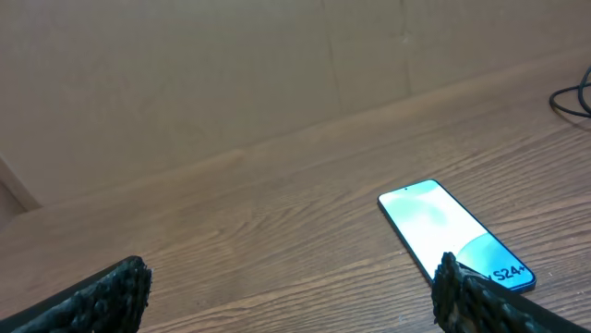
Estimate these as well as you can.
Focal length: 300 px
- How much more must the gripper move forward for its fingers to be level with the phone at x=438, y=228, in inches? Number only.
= 6.8
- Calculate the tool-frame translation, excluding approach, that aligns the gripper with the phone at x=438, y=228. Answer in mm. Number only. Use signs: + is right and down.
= (143, 115)
